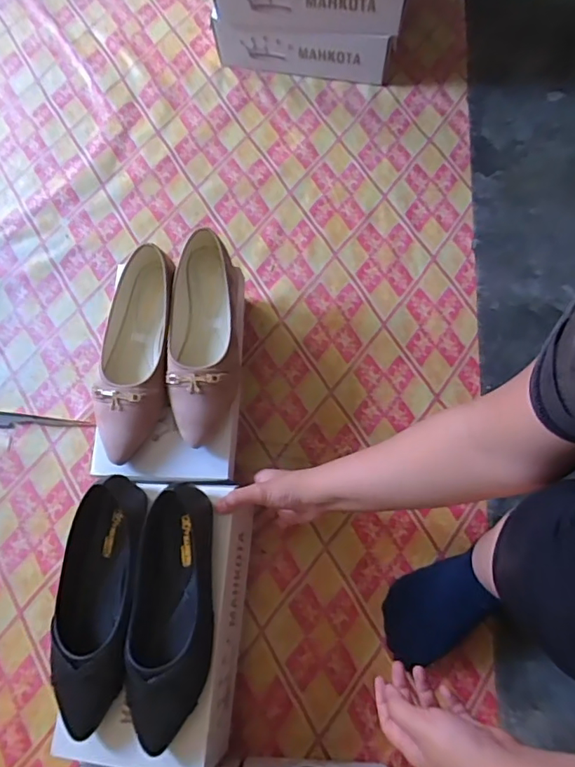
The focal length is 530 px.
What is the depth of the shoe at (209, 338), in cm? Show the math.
Edge pixels: (209, 228), (198, 448)
True size across the line of sight ≈ 27.1 cm
Apparent size = √((209 - 198)² + (448 - 228)²) = 220 px
Distance = focal length · true size / apparent size = 530 · 27.1 / 220 = 65.3 cm
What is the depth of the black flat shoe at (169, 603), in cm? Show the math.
Edge pixels: (190, 485), (155, 756)
True size across the line of sight ≈ 28.2 cm
Apparent size = √((190 - 155)² + (756 - 485)²) = 273 px
Distance = focal length · true size / apparent size = 530 · 28.2 / 273 = 54.7 cm
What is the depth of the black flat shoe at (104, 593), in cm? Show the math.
Edge pixels: (114, 476), (76, 741)
True size across the line of sight ≈ 28.3 cm
Apparent size = √((114 - 76)² + (741 - 476)²) = 268 px
Distance = focal length · true size / apparent size = 530 · 28.3 / 268 = 56.0 cm
